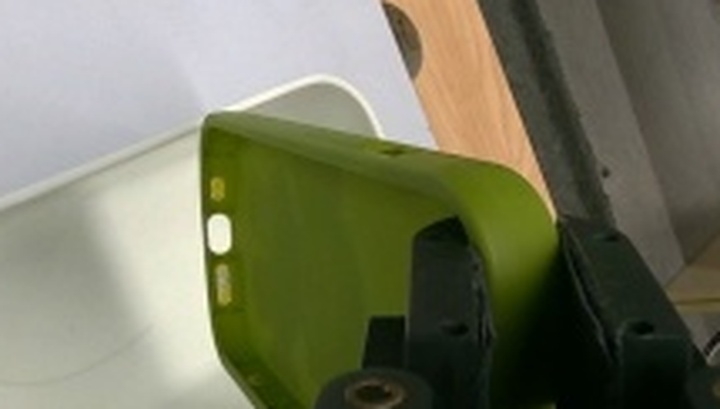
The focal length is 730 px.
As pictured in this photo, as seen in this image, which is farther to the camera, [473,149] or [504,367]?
[473,149]

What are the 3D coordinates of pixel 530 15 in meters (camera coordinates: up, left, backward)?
(0.384, -0.351, -1.462)

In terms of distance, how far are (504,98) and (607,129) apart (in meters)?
1.18

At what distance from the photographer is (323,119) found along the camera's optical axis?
0.27 m

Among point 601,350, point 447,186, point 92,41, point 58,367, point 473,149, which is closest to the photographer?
point 601,350

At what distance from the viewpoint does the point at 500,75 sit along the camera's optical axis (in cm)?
47.1

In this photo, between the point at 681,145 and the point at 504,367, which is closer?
the point at 504,367

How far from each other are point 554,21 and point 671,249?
0.60m

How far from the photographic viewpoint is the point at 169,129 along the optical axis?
1.039ft

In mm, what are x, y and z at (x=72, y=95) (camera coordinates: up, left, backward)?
(41, 109, -297)

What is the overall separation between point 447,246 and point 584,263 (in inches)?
0.69

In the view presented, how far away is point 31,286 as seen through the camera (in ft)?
0.91

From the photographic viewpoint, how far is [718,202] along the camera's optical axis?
178.6 centimetres

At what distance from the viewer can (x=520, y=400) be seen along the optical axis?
0.09m

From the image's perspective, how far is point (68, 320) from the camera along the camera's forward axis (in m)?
0.28

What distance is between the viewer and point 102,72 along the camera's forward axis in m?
0.30

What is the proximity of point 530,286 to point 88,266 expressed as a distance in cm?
23.4
